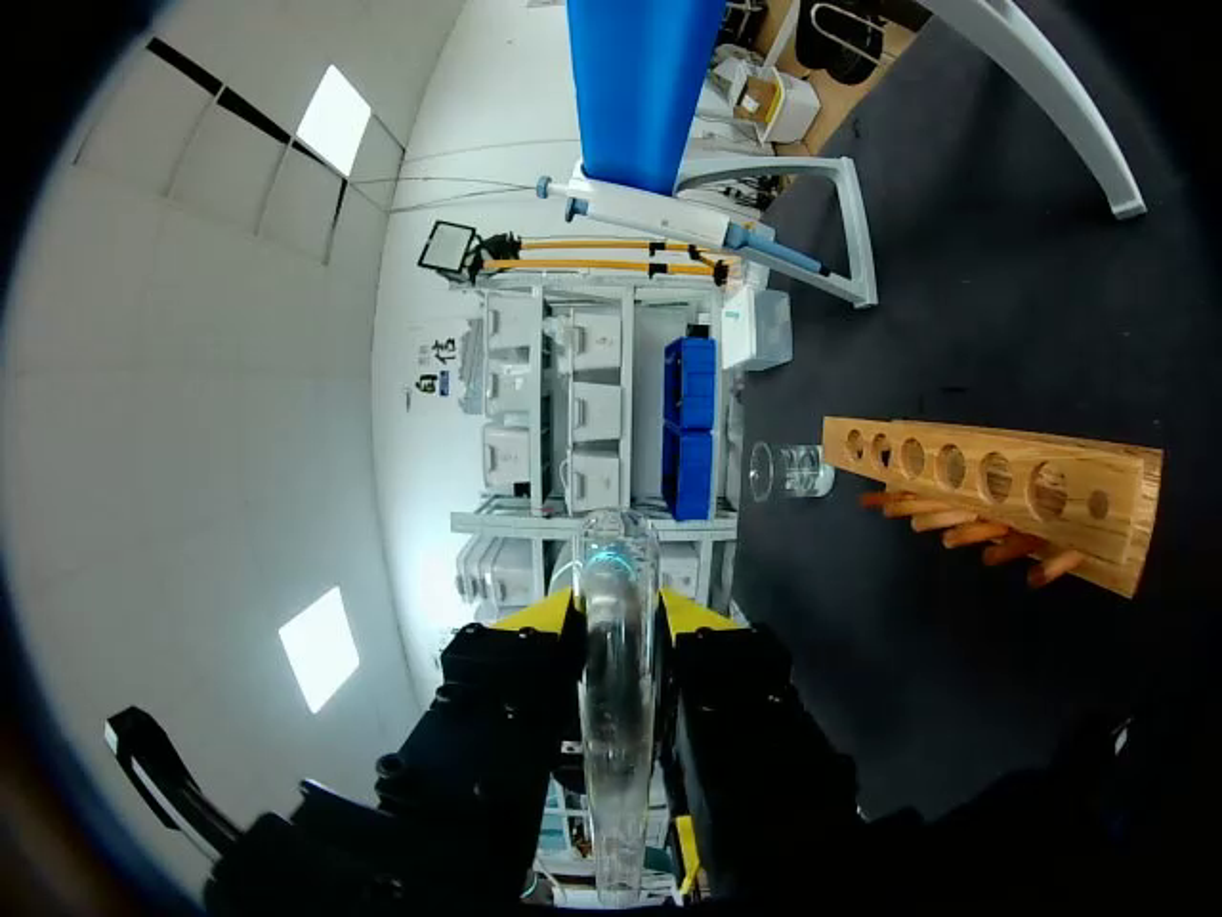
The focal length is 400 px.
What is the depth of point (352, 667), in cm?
185.0
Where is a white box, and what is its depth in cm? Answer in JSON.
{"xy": [506, 444], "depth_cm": 184.9}
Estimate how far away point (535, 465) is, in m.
1.859
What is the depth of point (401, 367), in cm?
235.0
